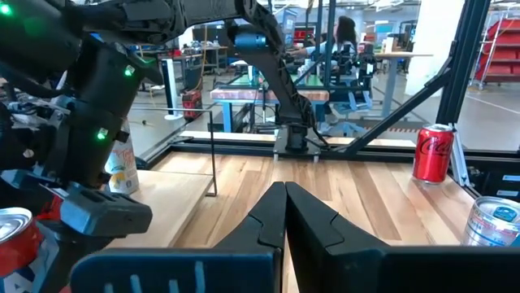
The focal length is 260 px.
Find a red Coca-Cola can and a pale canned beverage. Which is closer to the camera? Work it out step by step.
Red Coca-Cola can: pixel (435, 134), depth ≈ 54.9 cm
Pale canned beverage: pixel (119, 166), depth ≈ 44.6 cm
Compare the depths: 44.6 < 54.9
Closer: pale canned beverage
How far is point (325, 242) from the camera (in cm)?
6.0
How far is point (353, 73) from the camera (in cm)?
229.1
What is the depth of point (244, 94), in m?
1.861
